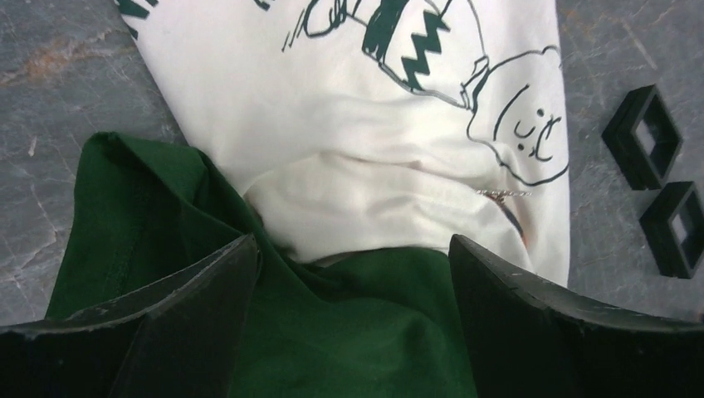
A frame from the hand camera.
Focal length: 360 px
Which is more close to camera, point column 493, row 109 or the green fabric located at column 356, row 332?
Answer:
green fabric located at column 356, row 332
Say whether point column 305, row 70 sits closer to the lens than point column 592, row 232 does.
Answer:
yes
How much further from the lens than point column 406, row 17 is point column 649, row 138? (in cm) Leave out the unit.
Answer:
13.3
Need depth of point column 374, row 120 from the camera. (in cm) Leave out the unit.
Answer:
20.4
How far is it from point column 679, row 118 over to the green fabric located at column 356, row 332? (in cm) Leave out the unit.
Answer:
41.4
